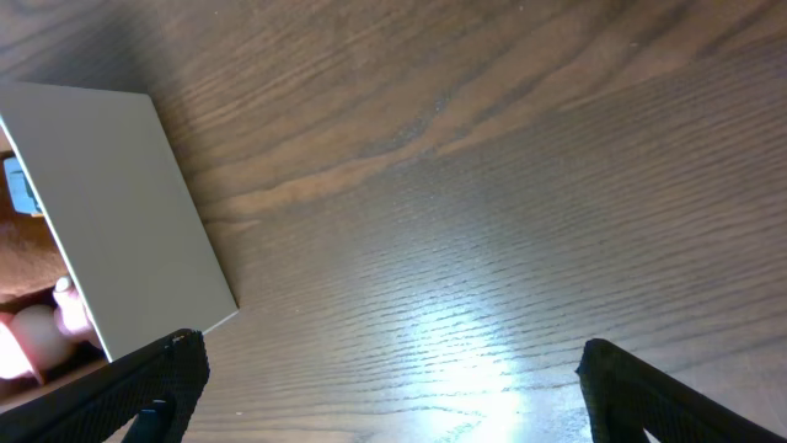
tool tip to the brown plush toy at x=31, y=260 along axis ... 18.4 cm
sideways alignment to the brown plush toy at x=31, y=260 ... left 27.2 cm
